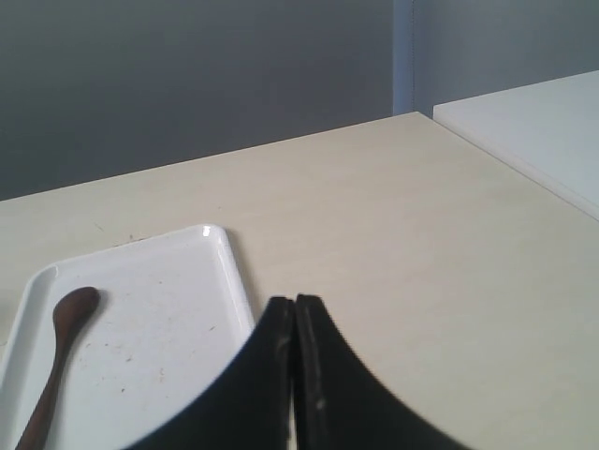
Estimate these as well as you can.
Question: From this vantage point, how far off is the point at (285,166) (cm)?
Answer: Looks like 63 centimeters.

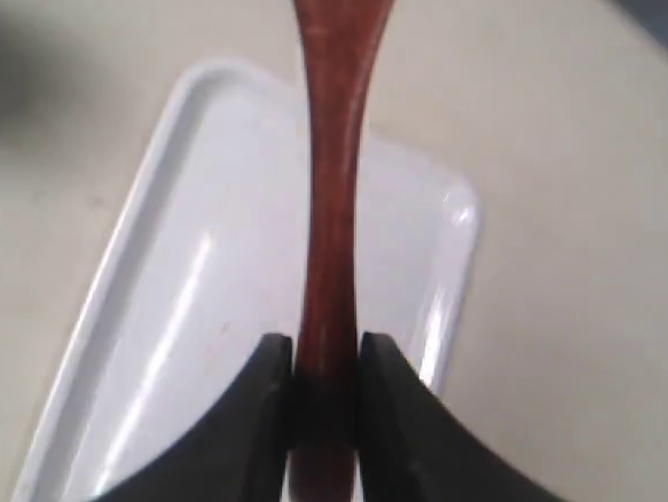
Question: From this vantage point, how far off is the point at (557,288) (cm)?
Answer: Looks like 38 centimeters.

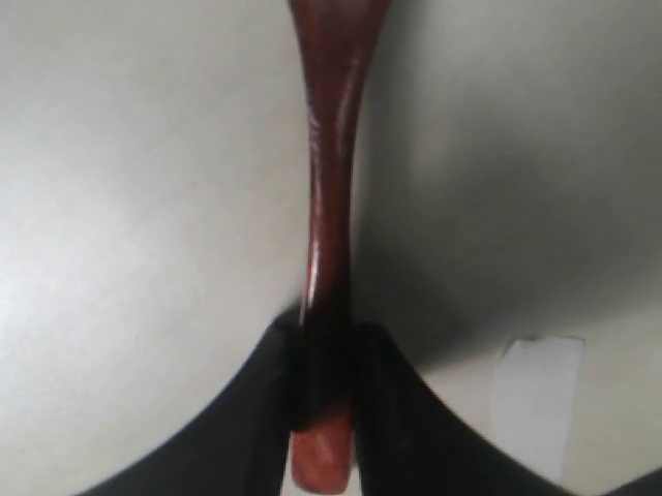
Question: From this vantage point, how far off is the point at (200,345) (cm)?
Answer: Looks like 13 centimeters.

